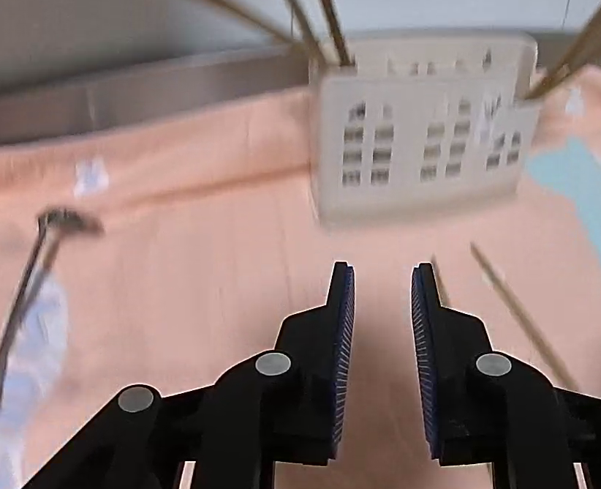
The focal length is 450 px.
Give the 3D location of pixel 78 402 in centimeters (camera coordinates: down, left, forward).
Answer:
(10.8, 14.9, 26.0)

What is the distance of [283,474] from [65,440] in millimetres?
138

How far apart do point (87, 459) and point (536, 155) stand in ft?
1.631

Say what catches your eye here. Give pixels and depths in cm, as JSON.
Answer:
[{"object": "chopstick", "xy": [517, 312], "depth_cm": 30.3}, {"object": "peach towel", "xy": [202, 276], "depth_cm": 34.2}, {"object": "cream utensil holder", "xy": [422, 137], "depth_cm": 31.6}, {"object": "metal spoon", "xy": [20, 312], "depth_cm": 30.5}]

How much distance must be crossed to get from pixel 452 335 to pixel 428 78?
24.0 cm

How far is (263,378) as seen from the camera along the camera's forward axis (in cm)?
7.5

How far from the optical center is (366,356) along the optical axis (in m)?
0.291

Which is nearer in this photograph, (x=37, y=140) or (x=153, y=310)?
(x=153, y=310)

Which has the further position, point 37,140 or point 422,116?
point 37,140

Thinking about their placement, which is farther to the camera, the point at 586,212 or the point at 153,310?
the point at 586,212

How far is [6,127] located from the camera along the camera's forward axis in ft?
1.189

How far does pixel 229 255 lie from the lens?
1.170ft

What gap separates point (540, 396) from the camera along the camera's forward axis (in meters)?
0.062

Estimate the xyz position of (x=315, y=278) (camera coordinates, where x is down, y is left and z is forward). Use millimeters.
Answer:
(26, -11, 339)

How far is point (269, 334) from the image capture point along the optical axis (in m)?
0.306

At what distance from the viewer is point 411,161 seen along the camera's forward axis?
13.03 inches

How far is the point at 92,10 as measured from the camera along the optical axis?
13.09 inches
